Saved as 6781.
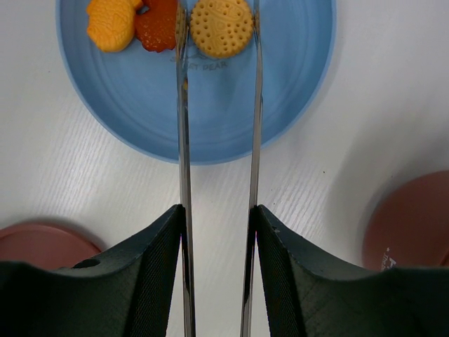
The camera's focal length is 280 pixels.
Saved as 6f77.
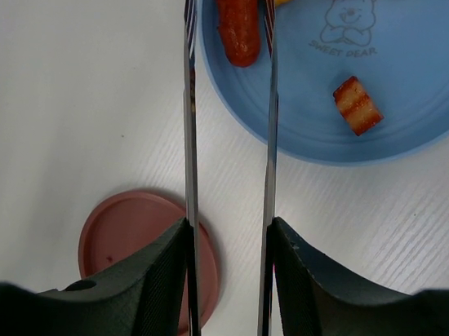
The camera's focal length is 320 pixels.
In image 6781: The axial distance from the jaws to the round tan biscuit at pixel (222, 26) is 5 inches.
